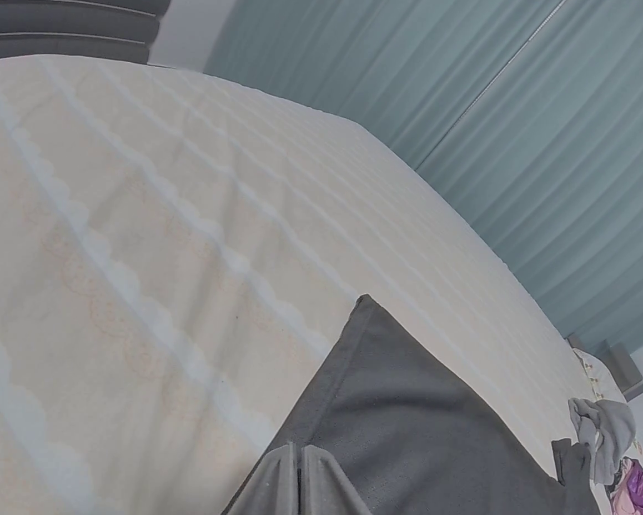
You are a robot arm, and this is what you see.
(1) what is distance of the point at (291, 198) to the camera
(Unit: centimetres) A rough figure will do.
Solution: 32 centimetres
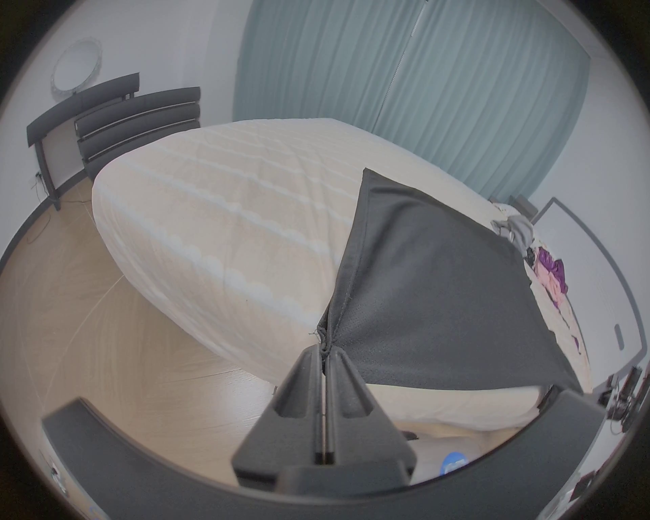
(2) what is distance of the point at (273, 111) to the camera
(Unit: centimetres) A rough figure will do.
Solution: 147 centimetres
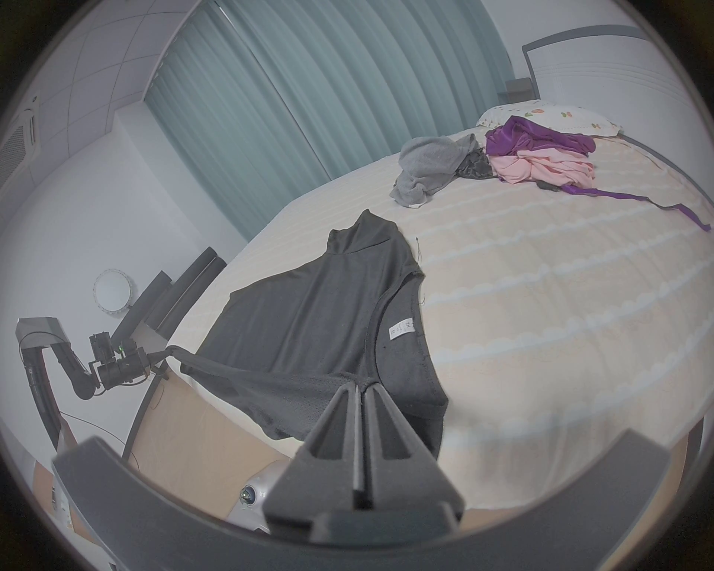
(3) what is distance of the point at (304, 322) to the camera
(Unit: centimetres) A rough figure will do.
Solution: 31 centimetres
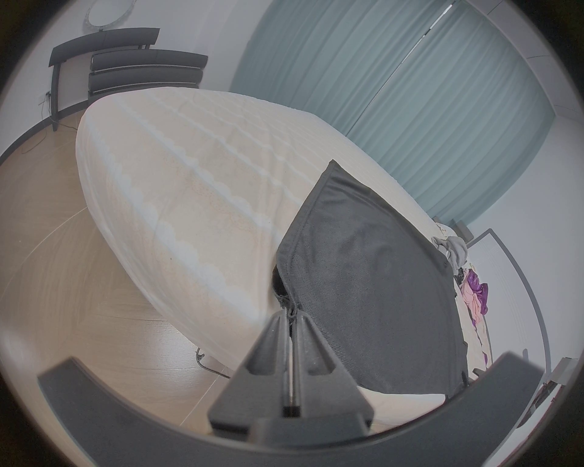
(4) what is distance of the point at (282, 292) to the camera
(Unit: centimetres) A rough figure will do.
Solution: 12 centimetres
